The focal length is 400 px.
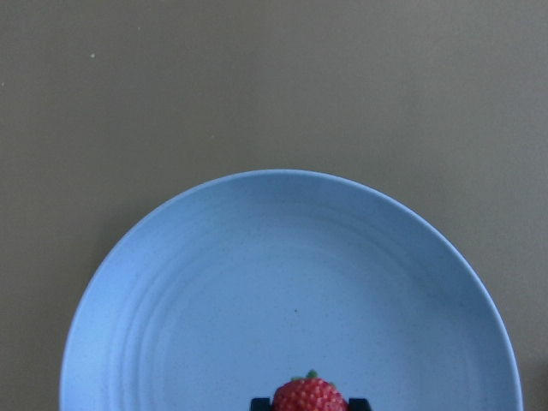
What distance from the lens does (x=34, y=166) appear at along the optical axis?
0.844ft

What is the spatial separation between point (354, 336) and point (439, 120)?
133 mm

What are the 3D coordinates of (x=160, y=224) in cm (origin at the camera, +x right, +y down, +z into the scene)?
(-6.2, 1.1, 21.5)

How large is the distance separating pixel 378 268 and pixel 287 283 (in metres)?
0.052

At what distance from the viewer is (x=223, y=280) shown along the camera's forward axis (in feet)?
0.750

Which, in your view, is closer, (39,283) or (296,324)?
(296,324)

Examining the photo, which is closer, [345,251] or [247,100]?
[345,251]

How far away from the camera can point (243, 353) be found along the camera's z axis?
22.3 centimetres

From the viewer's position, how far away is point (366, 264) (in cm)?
21.9

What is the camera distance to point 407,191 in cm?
22.6

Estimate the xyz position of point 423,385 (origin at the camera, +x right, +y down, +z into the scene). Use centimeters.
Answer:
(7.9, 9.6, 21.0)

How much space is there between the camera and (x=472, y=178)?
223mm

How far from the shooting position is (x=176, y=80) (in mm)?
252

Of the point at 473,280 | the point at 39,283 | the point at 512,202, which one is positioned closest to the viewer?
the point at 473,280

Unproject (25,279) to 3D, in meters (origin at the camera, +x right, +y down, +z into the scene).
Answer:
(-0.157, 0.047, 0.249)

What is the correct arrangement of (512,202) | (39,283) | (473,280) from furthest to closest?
(39,283), (512,202), (473,280)

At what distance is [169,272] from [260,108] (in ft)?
0.368

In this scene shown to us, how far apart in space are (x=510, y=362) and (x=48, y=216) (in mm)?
273

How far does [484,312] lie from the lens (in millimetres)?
193

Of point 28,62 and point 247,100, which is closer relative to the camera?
point 247,100

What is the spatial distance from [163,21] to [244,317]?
19.5cm

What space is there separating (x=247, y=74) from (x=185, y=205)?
0.307 feet

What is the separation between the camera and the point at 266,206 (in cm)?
22.1
